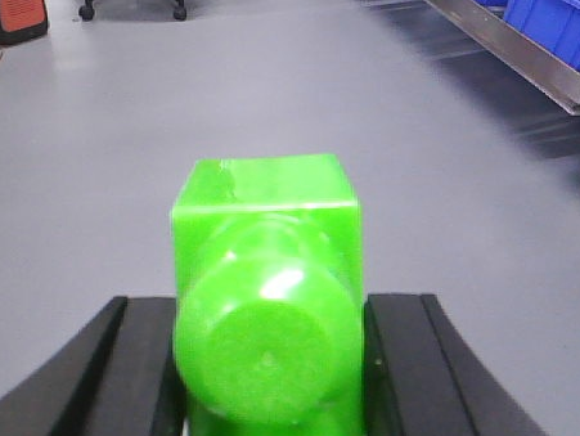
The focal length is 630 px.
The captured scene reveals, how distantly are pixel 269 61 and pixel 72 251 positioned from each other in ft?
3.45

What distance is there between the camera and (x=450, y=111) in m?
2.08

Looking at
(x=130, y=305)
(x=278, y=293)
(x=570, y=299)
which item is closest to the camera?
(x=278, y=293)

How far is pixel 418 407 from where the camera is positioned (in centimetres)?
8.8

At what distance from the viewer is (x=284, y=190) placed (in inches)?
4.31

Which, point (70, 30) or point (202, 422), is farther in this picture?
point (70, 30)

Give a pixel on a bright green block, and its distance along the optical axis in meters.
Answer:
[266, 250], 0.095 meters

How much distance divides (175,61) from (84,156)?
585 millimetres

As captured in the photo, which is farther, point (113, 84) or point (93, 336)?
point (113, 84)

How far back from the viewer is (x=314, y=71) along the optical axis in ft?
7.23

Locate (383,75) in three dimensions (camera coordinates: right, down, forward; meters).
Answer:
(0.328, -0.499, 2.218)

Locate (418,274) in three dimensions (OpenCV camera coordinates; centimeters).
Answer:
(30.6, 13.4, 156.5)

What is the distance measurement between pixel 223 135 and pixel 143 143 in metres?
0.24

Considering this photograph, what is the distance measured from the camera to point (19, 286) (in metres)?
1.45

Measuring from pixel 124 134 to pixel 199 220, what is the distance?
1862mm

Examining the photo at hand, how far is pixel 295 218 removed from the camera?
0.10 metres

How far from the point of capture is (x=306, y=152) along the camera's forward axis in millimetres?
1868

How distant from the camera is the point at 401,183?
1803 millimetres
